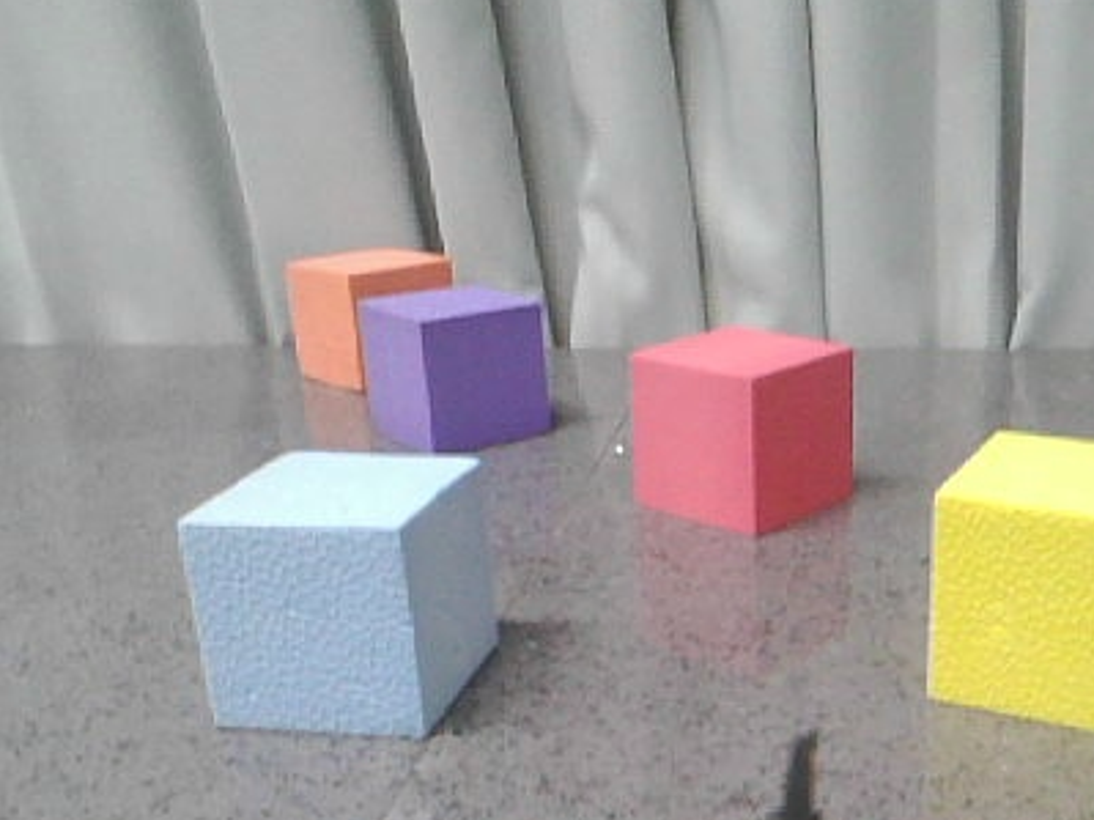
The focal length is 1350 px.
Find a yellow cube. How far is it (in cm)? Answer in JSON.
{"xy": [1067, 541], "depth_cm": 33.5}
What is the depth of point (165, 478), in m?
0.567
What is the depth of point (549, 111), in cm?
75.2
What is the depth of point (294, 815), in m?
0.323
